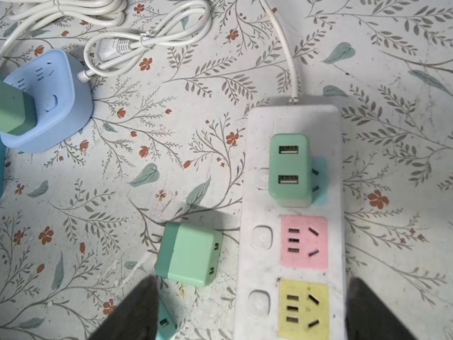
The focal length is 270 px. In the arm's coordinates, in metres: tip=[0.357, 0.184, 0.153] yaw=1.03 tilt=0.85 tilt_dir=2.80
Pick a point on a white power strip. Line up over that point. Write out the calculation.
White power strip: pixel (283, 309)
Going straight down, the gripper lands at: (283, 268)
Gap right in the image ≈ 0.000 m
Gap up in the image ≈ -0.025 m
Image right, in the arm's axes = (cos(yaw), sin(yaw)) = (cos(1.03), sin(1.03)) = (0.515, 0.857)
Image up, in the arm's axes = (-sin(yaw), cos(yaw)) = (-0.857, 0.515)
Move = gap right × image right + gap up × image up = 0.000 × (0.515, 0.857) + (-0.025) × (-0.857, 0.515) = (0.021, -0.013) m
New position = tip + move = (0.357, 0.184) + (0.021, -0.013) = (0.378, 0.171) m
Length of the move = √(0.021² + (-0.013)²) = 0.025 m
Lined up to begin with (within 0.02 m)? 0.025 ≥ 0.02, so no
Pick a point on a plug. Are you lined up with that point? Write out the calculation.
Plug: pixel (289, 145)
Going straight down, the gripper lands at: (283, 268)
Gap right in the image ≈ 0.012 m
Gap up in the image ≈ 0.071 m
Image right, in the arm's axes = (cos(yaw), sin(yaw)) = (cos(1.03), sin(1.03)) = (0.515, 0.857)
Image up, in the arm's axes = (-sin(yaw), cos(yaw)) = (-0.857, 0.515)
Move = gap right × image right + gap up × image up = 0.012 × (0.515, 0.857) + 0.071 × (-0.857, 0.515) = (-0.055, 0.047) m
New position = tip + move = (0.357, 0.184) + (-0.055, 0.047) = (0.302, 0.231) m
Length of the move = √((-0.055)² + 0.047²) = 0.072 m
Lined up (within 0.02 m)? 0.072 ≥ 0.02, so no
